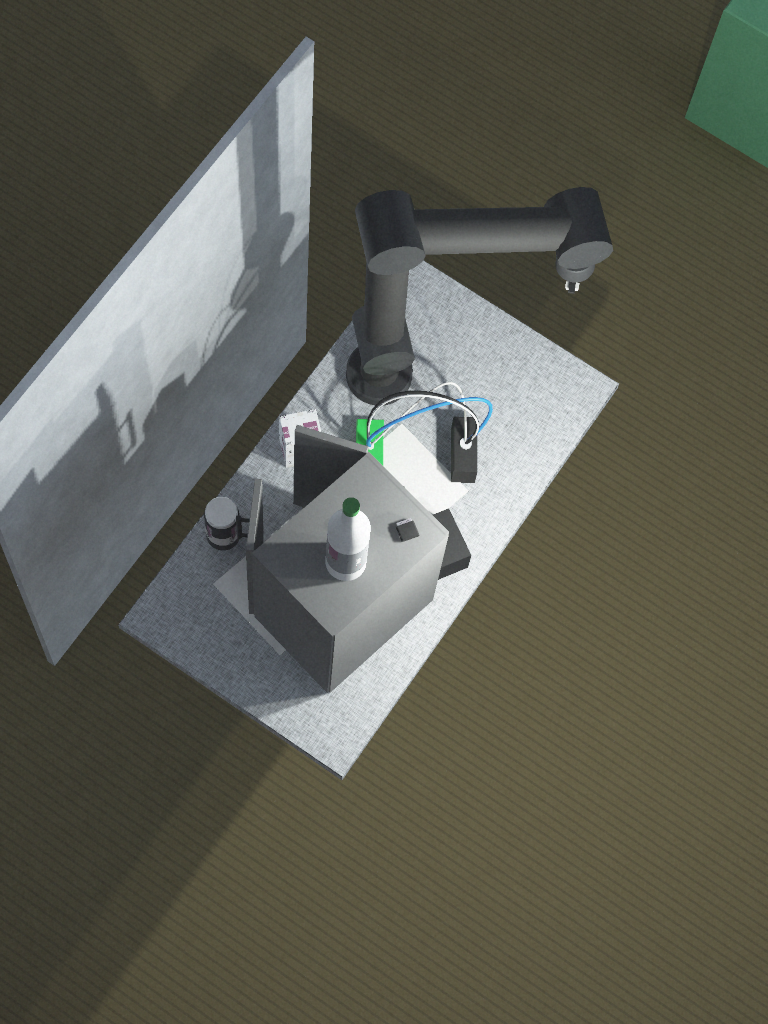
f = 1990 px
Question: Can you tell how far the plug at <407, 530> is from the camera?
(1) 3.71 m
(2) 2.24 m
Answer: 1

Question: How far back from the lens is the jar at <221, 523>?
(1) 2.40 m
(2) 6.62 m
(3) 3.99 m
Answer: 3

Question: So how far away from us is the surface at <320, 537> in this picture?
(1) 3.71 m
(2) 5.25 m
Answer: 1

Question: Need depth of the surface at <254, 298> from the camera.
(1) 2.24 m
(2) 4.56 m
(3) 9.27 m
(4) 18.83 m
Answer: 2

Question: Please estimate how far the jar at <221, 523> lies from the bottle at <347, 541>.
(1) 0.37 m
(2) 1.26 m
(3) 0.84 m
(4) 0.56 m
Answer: 4

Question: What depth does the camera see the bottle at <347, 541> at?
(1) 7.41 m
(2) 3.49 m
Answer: 2

